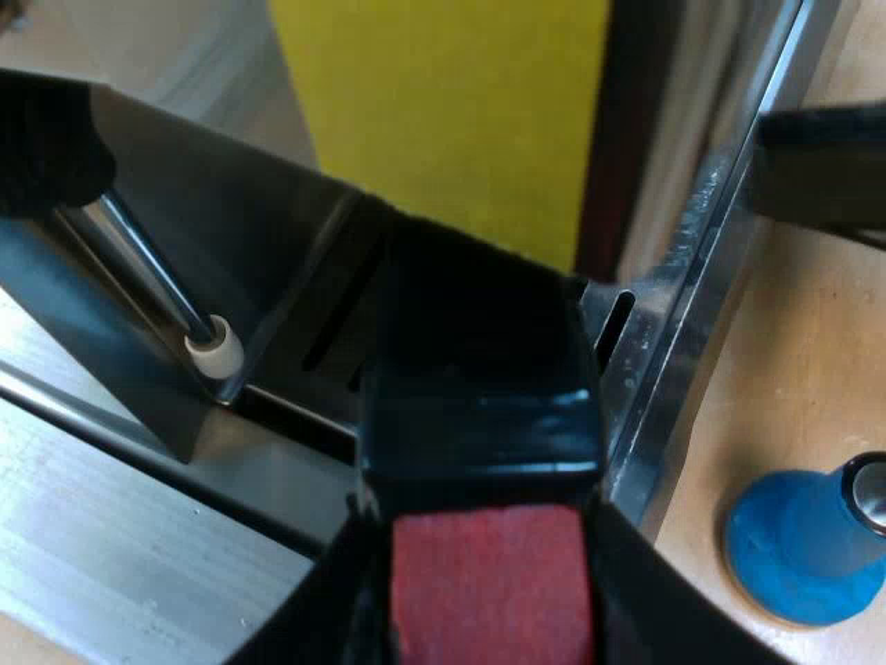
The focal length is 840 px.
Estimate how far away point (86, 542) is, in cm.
24.4
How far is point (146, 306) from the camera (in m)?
0.205
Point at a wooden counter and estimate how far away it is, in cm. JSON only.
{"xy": [789, 374], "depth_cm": 31.5}
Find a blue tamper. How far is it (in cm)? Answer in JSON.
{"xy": [803, 547], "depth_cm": 25.6}
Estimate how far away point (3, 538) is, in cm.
24.5
